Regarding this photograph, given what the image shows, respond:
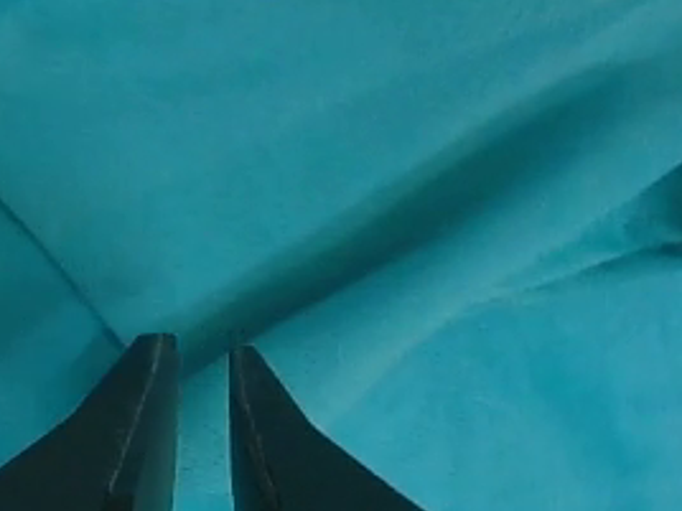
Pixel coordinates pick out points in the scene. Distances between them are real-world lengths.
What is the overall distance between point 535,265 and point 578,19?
5.0cm

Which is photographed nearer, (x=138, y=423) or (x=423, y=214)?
(x=138, y=423)

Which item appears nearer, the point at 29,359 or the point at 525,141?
the point at 29,359

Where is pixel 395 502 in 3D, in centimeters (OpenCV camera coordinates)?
(0.5, 2.1, 8.9)

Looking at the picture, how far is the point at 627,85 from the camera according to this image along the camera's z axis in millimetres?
189

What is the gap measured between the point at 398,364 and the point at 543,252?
35 mm

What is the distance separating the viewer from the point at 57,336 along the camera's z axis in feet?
0.538

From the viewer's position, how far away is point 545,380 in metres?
0.222

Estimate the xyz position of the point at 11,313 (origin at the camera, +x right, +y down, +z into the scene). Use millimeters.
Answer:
(-54, 10, 159)

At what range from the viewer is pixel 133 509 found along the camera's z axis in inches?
3.67

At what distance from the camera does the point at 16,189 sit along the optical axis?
14.9 cm

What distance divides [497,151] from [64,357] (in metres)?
0.085

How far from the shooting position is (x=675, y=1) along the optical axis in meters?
0.185

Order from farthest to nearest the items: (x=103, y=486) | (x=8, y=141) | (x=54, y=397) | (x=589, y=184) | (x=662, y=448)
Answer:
1. (x=662, y=448)
2. (x=589, y=184)
3. (x=54, y=397)
4. (x=8, y=141)
5. (x=103, y=486)

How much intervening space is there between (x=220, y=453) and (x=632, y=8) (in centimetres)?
10.8

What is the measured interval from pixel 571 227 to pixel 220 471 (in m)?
0.079

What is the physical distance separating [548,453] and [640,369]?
0.028 metres

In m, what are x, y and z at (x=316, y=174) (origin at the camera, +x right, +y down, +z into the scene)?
(-0.004, -0.014, 0.171)

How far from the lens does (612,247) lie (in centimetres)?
21.0

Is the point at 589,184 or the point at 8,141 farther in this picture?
the point at 589,184

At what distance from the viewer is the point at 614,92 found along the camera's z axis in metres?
0.188

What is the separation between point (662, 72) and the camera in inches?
7.50

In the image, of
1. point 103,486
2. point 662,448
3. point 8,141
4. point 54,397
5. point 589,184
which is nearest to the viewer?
point 103,486
